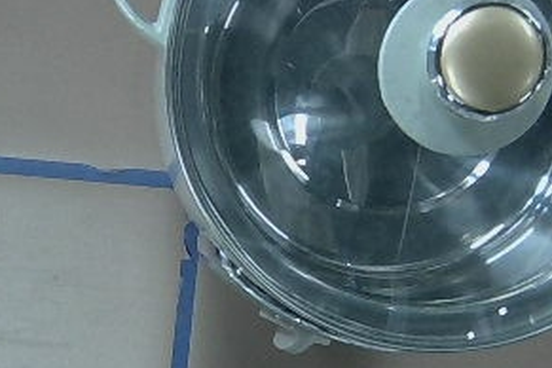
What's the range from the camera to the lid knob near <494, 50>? 31.7 cm.
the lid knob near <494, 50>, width 3.8 cm.
